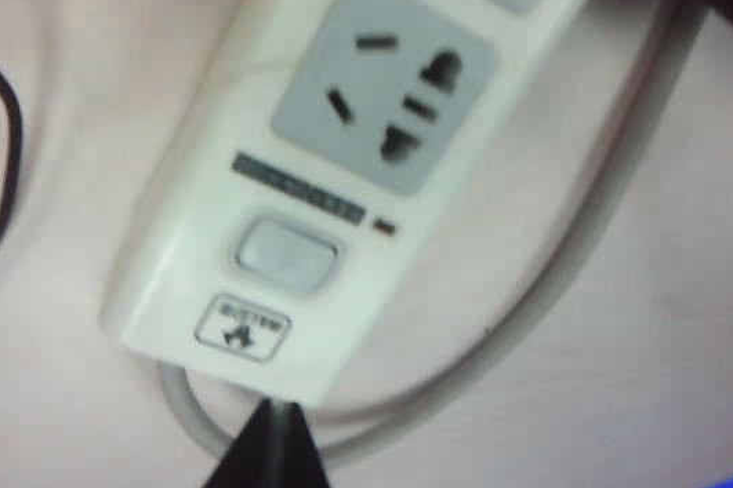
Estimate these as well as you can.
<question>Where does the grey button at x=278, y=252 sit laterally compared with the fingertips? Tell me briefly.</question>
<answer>My estimate is 0.004m left.</answer>
